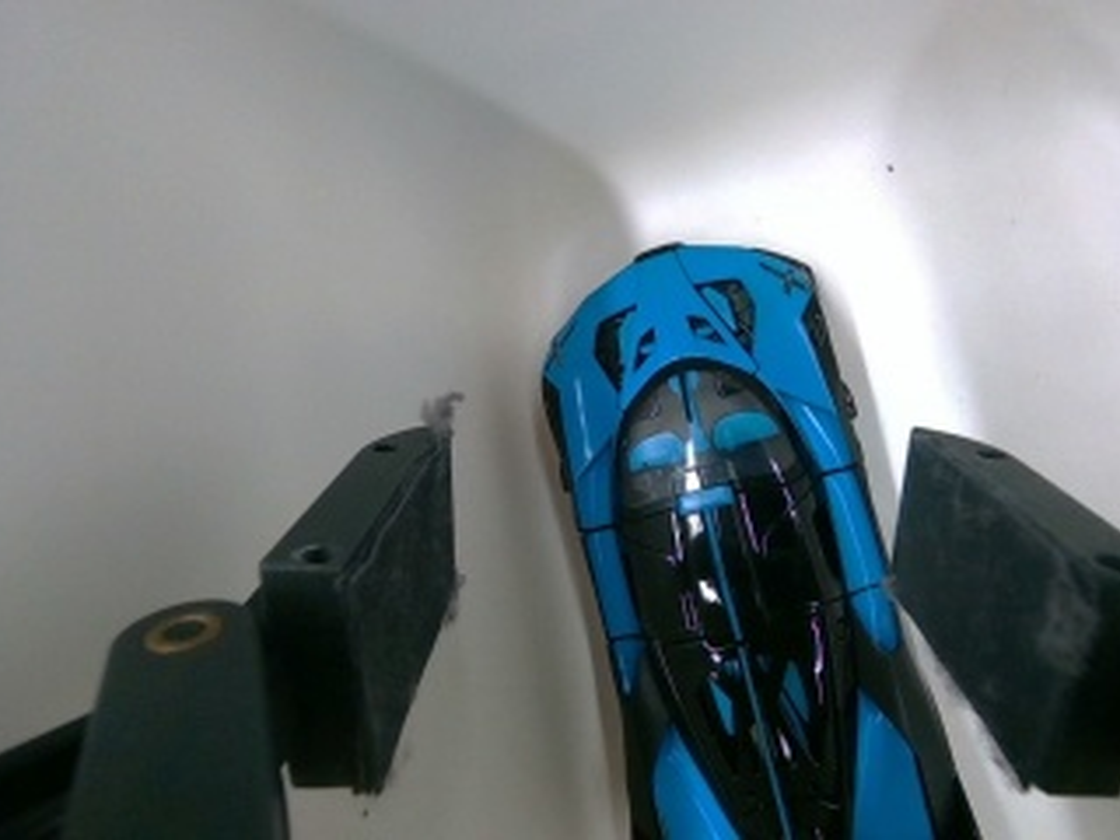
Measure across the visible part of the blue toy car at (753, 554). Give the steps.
Real size: about 6.1 cm
Opposite edges: (598, 587), (875, 529)
Size in pixels = sqrt((875 - 598)^2 + (587 - 529)^2) = 283 px
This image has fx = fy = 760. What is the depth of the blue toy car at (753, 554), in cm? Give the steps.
Depth = focal length * real size / size in pixels = 760 * 6.1 / 283 = 16.4 cm
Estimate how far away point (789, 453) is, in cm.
15.8
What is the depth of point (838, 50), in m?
0.199
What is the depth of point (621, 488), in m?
0.169
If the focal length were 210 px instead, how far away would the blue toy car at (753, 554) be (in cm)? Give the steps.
Depth = focal length * real size / size in pixels = 210 * 6.1 / 283 = 4.5 cm
